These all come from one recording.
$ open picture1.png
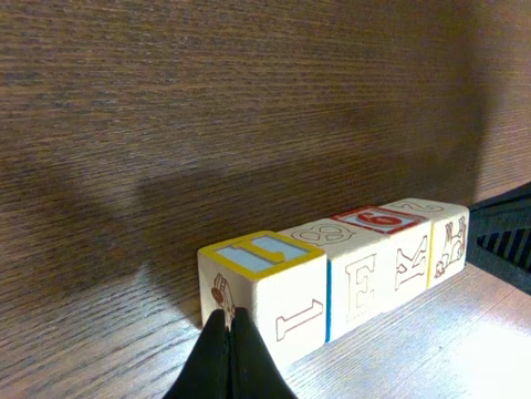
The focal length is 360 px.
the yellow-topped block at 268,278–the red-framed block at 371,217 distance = 71 mm.
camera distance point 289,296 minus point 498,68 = -139 mm.
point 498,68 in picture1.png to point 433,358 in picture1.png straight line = 192 mm.
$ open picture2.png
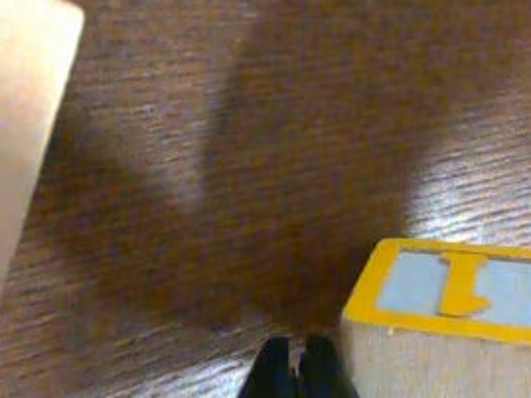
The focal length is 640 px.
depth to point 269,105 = 97 mm.
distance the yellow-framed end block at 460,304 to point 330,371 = 21 mm.
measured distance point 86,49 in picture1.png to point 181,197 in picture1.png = 47 mm.
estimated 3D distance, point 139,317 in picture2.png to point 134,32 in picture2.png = 42 mm.
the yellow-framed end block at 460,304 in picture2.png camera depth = 88 mm.
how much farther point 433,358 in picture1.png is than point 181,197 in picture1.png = 139 mm.
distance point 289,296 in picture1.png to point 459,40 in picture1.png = 181 mm.
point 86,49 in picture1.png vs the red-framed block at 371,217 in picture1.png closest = Point 86,49 in picture1.png.
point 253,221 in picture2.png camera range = 101 mm.
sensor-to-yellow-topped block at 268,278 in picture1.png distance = 94 mm.
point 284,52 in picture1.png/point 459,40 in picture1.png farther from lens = Point 459,40 in picture1.png.
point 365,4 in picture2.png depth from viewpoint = 100 mm.
